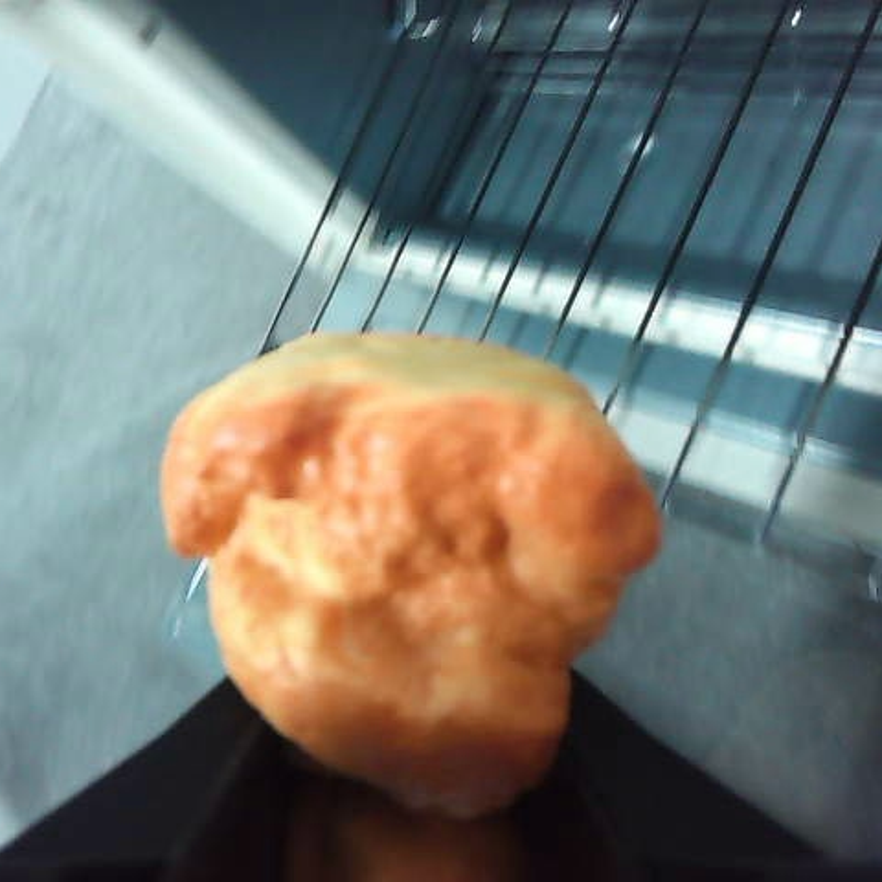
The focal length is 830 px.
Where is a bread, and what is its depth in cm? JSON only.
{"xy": [410, 552], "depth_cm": 7.2}
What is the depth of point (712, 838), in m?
0.068
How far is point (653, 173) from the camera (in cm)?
29.4
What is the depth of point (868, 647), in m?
0.226
